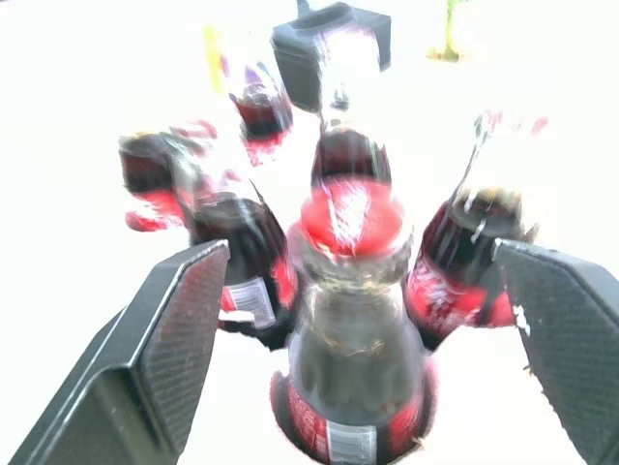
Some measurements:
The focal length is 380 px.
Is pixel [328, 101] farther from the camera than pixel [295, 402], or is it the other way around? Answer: pixel [328, 101]
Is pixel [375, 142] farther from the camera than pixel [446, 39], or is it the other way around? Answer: pixel [446, 39]
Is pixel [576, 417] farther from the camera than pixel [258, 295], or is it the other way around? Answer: pixel [258, 295]
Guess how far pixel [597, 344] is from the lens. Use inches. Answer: 2.6
